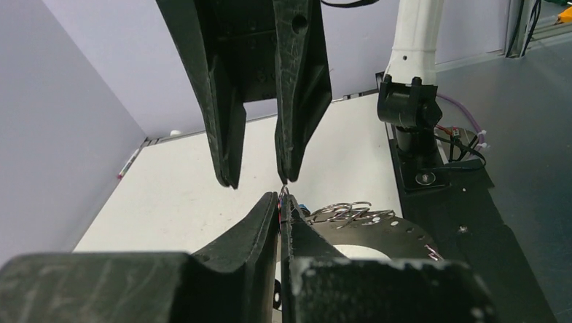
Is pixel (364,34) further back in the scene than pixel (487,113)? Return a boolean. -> true
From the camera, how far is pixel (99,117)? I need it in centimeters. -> 88.9 centimetres
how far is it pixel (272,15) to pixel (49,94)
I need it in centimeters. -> 81.0 centimetres
